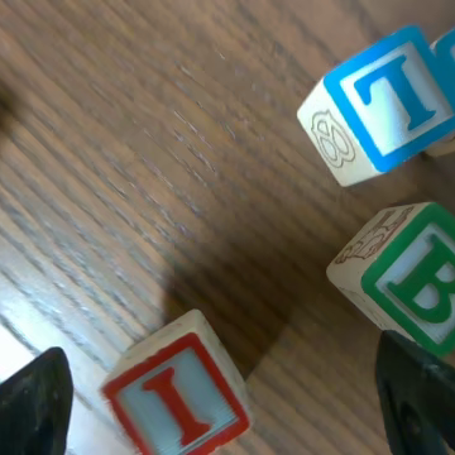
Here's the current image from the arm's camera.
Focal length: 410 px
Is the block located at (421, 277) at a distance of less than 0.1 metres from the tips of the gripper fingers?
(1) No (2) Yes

(2) Yes

